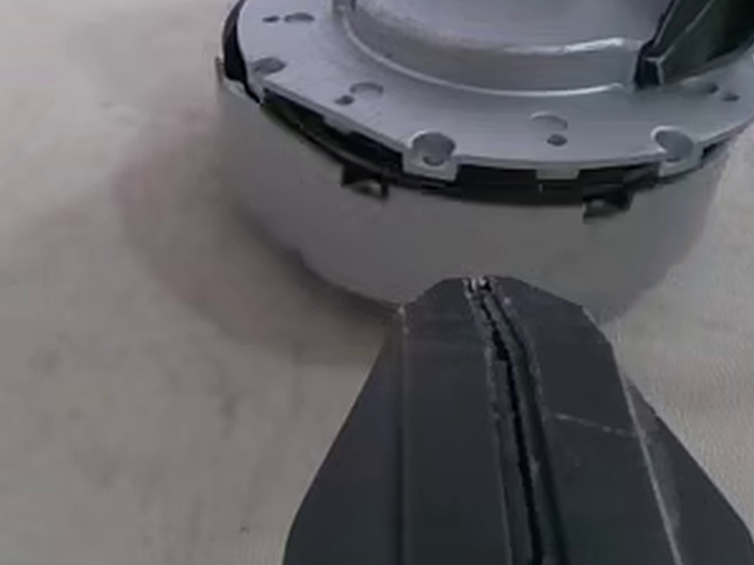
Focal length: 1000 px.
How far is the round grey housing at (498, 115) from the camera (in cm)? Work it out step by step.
Physical size ≈ 8.3 cm
Edges: (220, 99), (739, 130)
Size in the image = sqrt((739 - 220)^2 + (130 - 99)^2) = 520 px
Depth = focal length * physical size / size in the image = 1000 * 8.3 / 520 = 16.0 cm
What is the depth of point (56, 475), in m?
0.14
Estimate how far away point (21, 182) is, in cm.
18.7
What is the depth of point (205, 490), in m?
0.14
